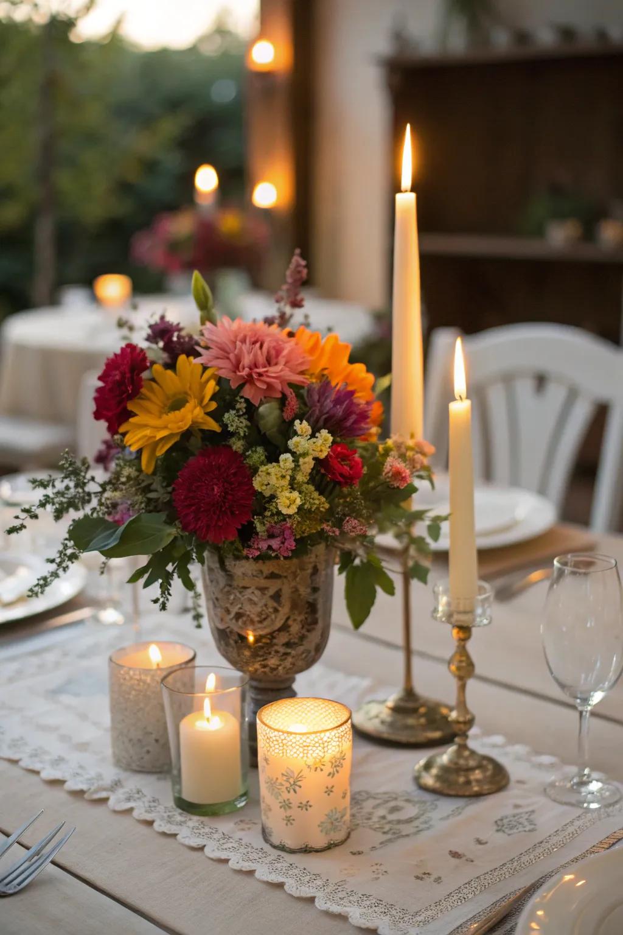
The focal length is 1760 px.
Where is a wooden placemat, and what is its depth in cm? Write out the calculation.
Position in the image: (534, 551)
Opposite edges: (478, 568), (593, 533)
Apparent span = √((593 - 478)² + (568 - 533)²) = 120 px
Real span ≈ 14.0 cm
Depth = focal length · real span / apparent span = 1760 · 14.0 / 120 = 205.3 cm
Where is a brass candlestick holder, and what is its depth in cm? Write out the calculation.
Position in the image: (462, 666)
Opposite edges: (446, 581), (462, 794)
Apparent span = √((462 - 446)² + (794 - 581)²) = 214 px
Real span ≈ 18.2 cm
Depth = focal length · real span / apparent span = 1760 · 18.2 / 214 = 149.7 cm
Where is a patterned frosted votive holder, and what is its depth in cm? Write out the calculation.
Position in the image: (305, 772)
Opposite edges: (305, 699), (306, 851)
Apparent span = √((306 - 305)² + (851 - 699)²) = 152 px
Real span ≈ 12.0 cm
Depth = focal length · real span / apparent span = 1760 · 12.0 / 152 = 138.9 cm
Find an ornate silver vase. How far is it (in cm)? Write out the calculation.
Position in the image: (270, 620)
Opposite edges: (255, 762), (277, 558)
Apparent span = √((277 - 255)² + (762 - 558)²) = 205 px
Real span ≈ 17.3 cm
Depth = focal length · real span / apparent span = 1760 · 17.3 / 205 = 148.5 cm
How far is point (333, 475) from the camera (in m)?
1.44
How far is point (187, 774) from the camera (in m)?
1.46
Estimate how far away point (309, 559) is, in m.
1.48
